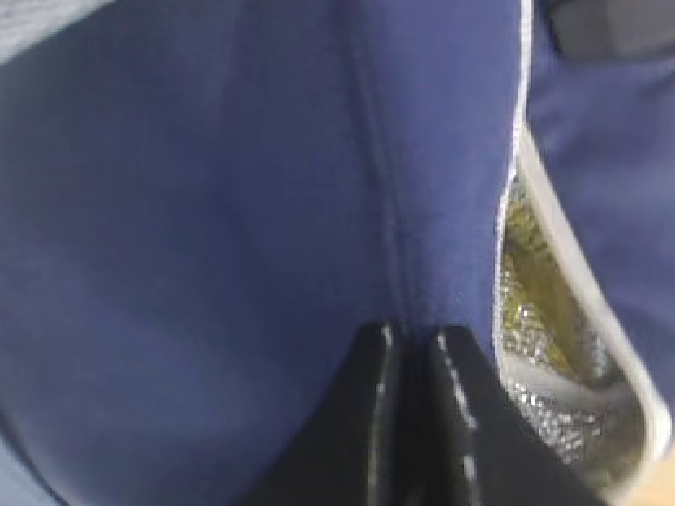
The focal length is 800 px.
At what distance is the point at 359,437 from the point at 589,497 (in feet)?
0.080

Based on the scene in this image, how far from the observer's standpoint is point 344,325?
120 millimetres

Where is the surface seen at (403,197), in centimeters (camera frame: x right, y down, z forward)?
(0.9, -0.8, 11.0)

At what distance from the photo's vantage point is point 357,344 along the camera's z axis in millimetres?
110

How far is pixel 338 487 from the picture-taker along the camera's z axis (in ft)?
0.258

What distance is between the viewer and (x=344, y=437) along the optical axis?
0.287 ft

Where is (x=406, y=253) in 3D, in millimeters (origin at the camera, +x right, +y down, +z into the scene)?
(10, 0, 112)

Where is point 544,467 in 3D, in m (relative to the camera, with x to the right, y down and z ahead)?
(0.021, 0.021, 0.081)

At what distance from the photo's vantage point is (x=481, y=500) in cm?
7.6

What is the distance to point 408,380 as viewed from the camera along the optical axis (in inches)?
4.26

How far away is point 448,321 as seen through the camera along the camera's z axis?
11.5 cm

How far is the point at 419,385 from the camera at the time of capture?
0.356 ft

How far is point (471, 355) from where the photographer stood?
0.105m
